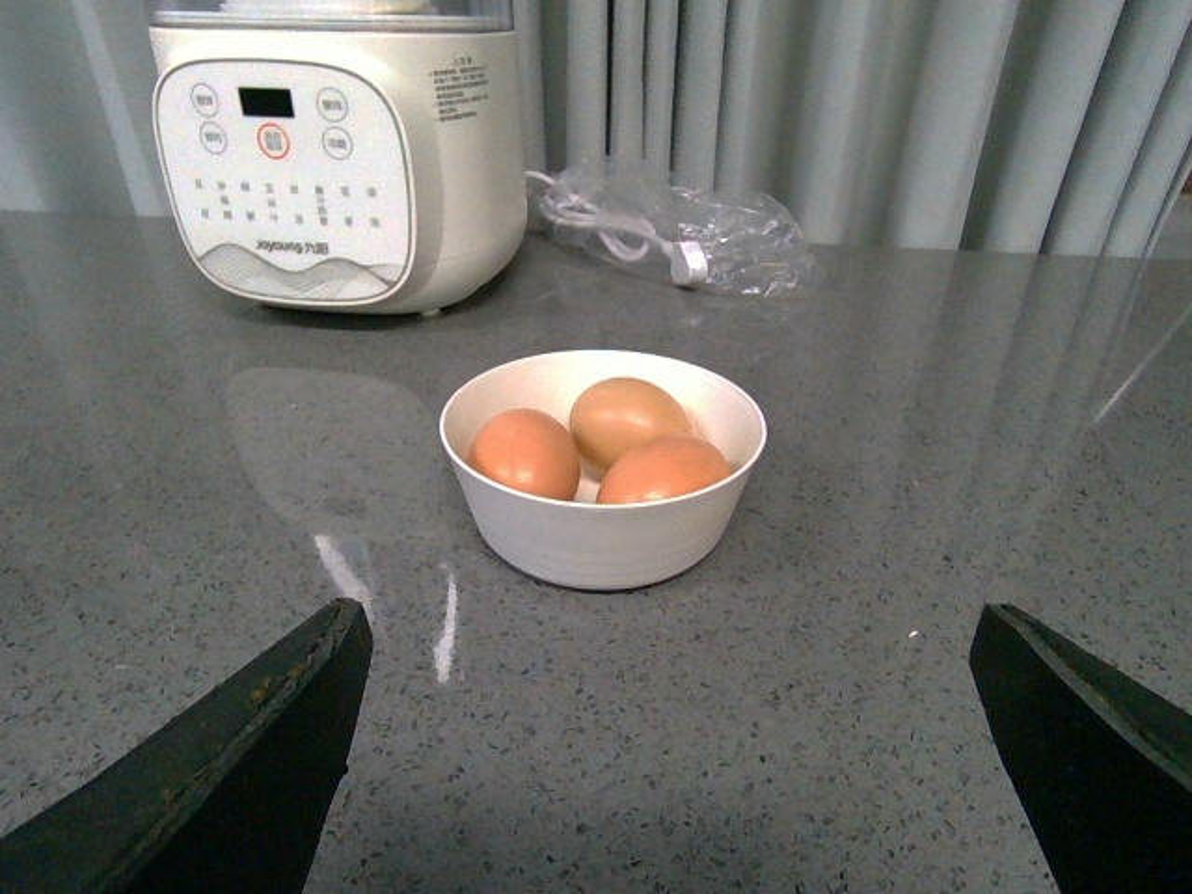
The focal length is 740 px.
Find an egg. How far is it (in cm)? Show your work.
Location: (524, 447)
Opposite edges: (477, 433), (579, 467)
Size in the image = sqrt((579 - 477)^2 + (467 - 433)^2) = 108 px
Actual size ≈ 4.0 cm
Distance from the camera = focal length * actual size / size in the image = 740 * 4.0 / 108 = 27.4 cm
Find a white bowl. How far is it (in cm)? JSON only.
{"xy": [582, 544], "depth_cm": 23.8}
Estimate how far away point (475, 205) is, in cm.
45.0
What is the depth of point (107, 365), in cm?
41.9
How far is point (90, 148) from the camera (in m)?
0.695
